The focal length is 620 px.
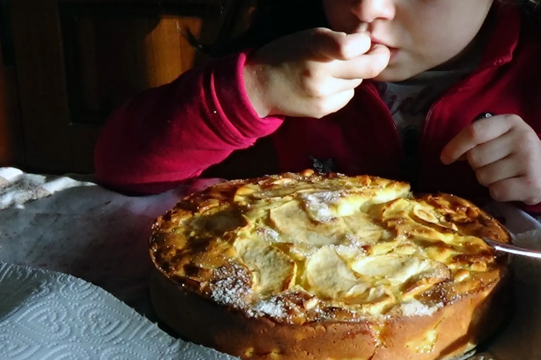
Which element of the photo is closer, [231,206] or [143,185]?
[231,206]

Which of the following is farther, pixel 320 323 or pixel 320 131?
pixel 320 131

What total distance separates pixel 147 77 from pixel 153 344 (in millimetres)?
1275

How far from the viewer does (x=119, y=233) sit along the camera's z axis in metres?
0.77

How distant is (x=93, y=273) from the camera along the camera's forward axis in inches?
27.5

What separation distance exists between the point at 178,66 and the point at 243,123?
0.93 metres

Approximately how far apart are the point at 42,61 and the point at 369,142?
1127mm

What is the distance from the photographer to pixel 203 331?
20.4 inches

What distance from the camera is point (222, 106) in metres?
0.79

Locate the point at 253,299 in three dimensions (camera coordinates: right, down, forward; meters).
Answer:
(-0.01, 0.10, 0.51)

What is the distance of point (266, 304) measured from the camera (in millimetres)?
500

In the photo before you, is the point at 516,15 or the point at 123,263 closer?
the point at 123,263

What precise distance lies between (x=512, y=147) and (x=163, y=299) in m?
0.44

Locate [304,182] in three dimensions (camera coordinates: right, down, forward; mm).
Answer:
(41, 3, 750)

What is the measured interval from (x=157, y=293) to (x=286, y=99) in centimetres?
31

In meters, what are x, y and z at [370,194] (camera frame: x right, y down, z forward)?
(0.11, 0.02, 0.70)

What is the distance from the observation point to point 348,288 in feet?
1.71

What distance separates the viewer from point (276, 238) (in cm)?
60

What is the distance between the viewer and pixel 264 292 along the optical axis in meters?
0.52

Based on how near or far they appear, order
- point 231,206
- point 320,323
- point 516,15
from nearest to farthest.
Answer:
point 320,323 < point 231,206 < point 516,15

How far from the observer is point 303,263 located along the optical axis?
0.56 m

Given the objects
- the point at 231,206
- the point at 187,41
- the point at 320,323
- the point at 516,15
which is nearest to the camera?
the point at 320,323

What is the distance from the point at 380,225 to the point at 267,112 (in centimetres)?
23
